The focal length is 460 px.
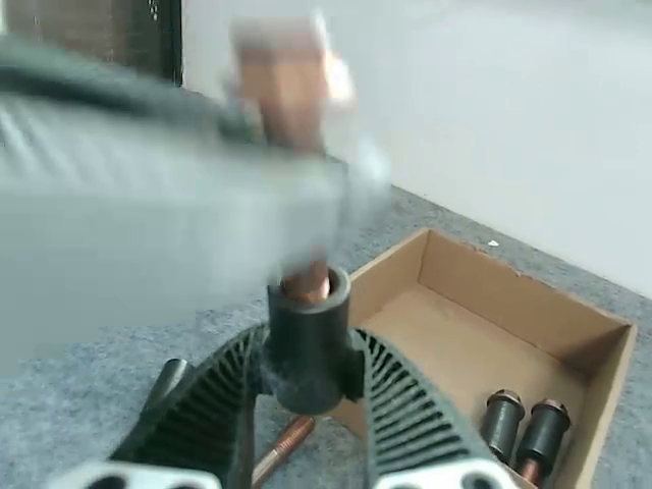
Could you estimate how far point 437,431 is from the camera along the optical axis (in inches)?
3.32

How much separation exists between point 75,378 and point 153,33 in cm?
61.5

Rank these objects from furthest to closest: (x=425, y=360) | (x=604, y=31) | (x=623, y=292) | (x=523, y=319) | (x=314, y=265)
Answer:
(x=623, y=292) → (x=604, y=31) → (x=523, y=319) → (x=425, y=360) → (x=314, y=265)

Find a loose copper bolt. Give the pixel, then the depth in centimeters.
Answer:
[280,448], 22.7 centimeters

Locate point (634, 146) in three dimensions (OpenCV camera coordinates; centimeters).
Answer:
(24.6, -8.2, 38.2)

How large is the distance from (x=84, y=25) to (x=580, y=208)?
0.67 metres

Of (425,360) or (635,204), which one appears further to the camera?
(635,204)

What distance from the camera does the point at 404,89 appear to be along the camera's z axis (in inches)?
19.44

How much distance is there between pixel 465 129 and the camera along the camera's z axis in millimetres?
467

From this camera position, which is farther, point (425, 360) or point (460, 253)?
point (460, 253)

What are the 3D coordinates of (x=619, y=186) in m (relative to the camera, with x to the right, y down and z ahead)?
(0.244, -0.050, 0.398)

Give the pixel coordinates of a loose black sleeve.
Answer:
[168, 382]

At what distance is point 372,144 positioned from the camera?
543 millimetres

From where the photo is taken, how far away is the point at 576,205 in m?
0.43

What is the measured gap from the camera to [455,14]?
0.44 metres

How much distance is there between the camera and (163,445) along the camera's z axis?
80mm

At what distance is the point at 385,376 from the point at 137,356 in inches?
8.52

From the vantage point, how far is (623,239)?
41.0cm

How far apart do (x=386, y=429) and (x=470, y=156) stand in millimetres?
426
